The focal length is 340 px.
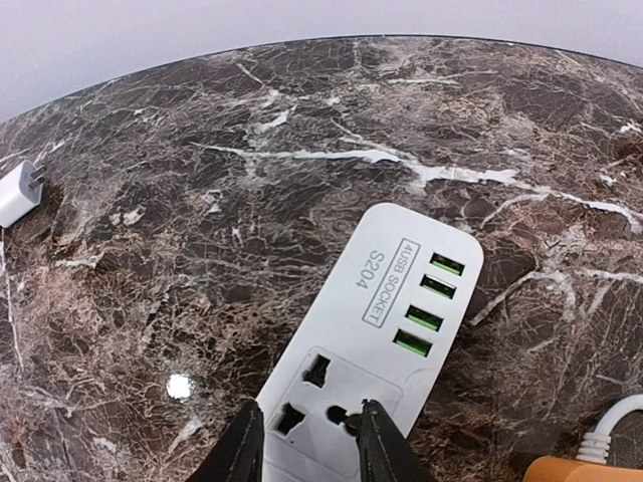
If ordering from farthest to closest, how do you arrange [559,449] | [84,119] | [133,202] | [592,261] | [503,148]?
[84,119], [133,202], [503,148], [592,261], [559,449]

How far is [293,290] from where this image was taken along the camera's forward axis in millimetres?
153

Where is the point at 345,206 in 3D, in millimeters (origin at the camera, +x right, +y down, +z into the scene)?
(16, -18, 169)

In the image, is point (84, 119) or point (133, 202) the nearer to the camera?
point (133, 202)

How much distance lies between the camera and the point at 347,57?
0.230m

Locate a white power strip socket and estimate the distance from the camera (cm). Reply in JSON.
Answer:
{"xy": [387, 331], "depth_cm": 10.9}

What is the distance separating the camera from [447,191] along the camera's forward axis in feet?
0.539

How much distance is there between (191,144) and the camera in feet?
0.692

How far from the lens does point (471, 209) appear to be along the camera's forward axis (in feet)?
0.517

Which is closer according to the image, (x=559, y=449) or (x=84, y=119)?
(x=559, y=449)

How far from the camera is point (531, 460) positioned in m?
0.100

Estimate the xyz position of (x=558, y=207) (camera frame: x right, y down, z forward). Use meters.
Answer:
(0.129, -0.018, 0.149)

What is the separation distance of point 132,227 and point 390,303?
15.6 cm

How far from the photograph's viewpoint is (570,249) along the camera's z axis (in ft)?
0.453

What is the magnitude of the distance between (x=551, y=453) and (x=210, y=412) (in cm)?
14.7

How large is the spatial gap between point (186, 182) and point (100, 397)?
5.17 inches

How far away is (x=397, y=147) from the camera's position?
7.16 inches

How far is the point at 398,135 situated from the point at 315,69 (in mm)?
89
